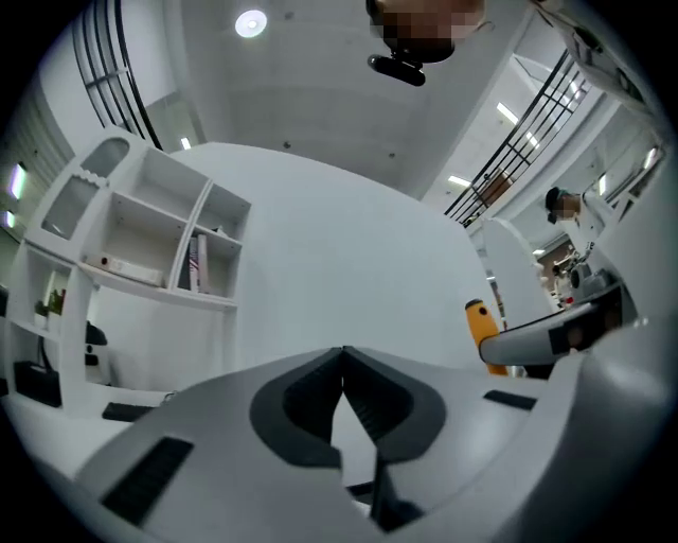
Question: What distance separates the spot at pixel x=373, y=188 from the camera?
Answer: 1.53 m

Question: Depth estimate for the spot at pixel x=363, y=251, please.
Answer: 1.17 m

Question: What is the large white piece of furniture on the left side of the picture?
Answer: It is a shelving unit with several open compartments.

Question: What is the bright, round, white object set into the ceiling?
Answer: It is a ceiling light.

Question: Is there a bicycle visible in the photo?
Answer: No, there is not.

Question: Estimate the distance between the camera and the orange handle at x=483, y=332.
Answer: 0.12 m

